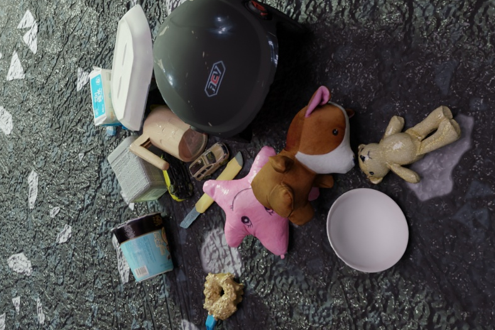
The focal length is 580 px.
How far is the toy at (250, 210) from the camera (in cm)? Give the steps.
Opposite edges: (271, 147), (271, 252)
Physical span ≈ 17.7 cm
Span in pixels = 252 - 147 = 105 px
Depth = focal length * physical span / span in pixels = 580 * 17.7 / 105 = 97.8 cm
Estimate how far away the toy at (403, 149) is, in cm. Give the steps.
Opposite edges: (369, 180), (450, 110)
Physical span ≈ 15.0 cm
Span in pixels = sqrt((450 - 369)^2 + (180 - 110)^2) = 107 px
Depth = focal length * physical span / span in pixels = 580 * 15.0 / 107 = 81.3 cm
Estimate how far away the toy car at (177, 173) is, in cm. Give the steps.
Opposite edges: (166, 152), (180, 201)
Physical span ≈ 10.1 cm
Span in pixels = sqrt((180 - 166)^2 + (201 - 152)^2) = 51 px
Depth = focal length * physical span / span in pixels = 580 * 10.1 / 51 = 114.9 cm
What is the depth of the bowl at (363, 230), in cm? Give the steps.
Opposite edges: (367, 188), (367, 272)
Physical span ≈ 12.3 cm
Span in pixels = 272 - 188 = 84 px
Depth = focal length * physical span / span in pixels = 580 * 12.3 / 84 = 84.9 cm
